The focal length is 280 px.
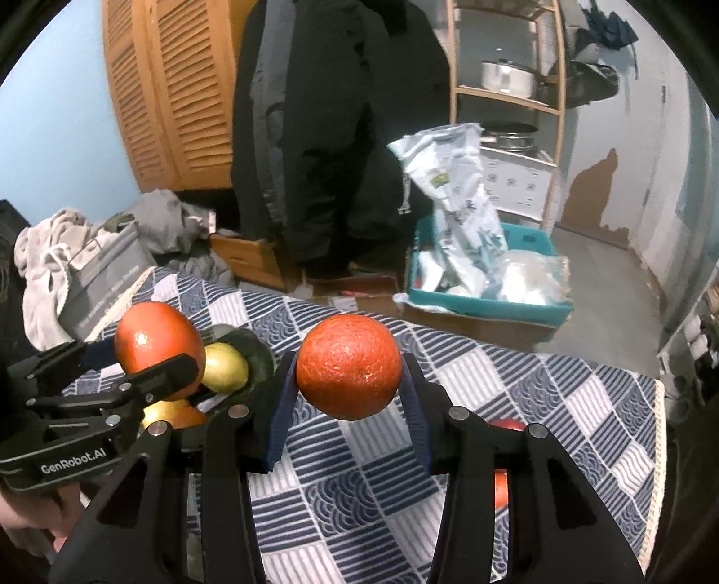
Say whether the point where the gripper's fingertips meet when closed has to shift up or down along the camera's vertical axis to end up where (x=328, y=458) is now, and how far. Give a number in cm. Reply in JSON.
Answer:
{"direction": "down", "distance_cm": 15.4}

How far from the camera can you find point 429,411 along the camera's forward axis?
0.08 meters

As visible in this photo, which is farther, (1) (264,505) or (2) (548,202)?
(2) (548,202)

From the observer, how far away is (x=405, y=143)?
43.2 centimetres

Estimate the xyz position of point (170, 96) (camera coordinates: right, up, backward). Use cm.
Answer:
(-55.9, 61.4, -58.0)

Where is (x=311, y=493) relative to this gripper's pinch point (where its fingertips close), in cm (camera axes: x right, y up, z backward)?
(-4.1, -18.5, -11.4)

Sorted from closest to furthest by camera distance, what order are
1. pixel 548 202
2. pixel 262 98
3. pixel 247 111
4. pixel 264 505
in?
1. pixel 264 505
2. pixel 262 98
3. pixel 247 111
4. pixel 548 202

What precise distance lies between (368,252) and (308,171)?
315 millimetres

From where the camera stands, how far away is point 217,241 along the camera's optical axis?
3.178 ft

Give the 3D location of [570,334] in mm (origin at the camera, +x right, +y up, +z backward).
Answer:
(815, -162, -766)

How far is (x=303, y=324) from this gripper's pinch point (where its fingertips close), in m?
0.30

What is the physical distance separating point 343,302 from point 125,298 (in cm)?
58.3

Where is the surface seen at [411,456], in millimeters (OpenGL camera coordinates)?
(77, -198, -282)

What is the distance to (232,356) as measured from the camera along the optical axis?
1.137 ft

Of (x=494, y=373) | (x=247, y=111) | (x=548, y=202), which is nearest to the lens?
(x=494, y=373)

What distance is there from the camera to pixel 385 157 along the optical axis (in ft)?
1.71

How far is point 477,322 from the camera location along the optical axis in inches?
19.59

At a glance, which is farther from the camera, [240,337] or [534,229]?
[534,229]

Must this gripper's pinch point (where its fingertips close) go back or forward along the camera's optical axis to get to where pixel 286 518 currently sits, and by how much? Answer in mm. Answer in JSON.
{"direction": "forward", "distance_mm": 90}

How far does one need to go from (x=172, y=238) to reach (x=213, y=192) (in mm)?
287

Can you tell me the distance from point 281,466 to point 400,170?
54.5 centimetres

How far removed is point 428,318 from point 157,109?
3.451 ft

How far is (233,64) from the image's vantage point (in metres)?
0.47

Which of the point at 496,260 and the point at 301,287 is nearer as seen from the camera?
the point at 496,260

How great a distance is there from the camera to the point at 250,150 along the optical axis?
1.848 ft

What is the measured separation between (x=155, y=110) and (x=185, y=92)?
0.607 ft

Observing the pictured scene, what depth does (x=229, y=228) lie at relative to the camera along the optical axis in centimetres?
102.2
